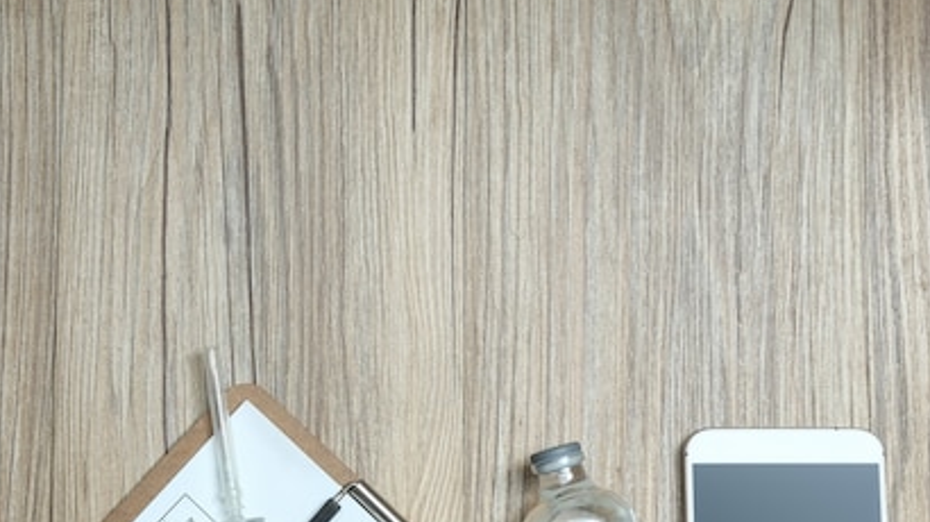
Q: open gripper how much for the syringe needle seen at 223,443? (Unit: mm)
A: 6 mm
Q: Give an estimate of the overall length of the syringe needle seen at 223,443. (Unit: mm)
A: 61 mm
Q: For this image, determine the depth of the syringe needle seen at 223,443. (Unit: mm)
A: 766 mm
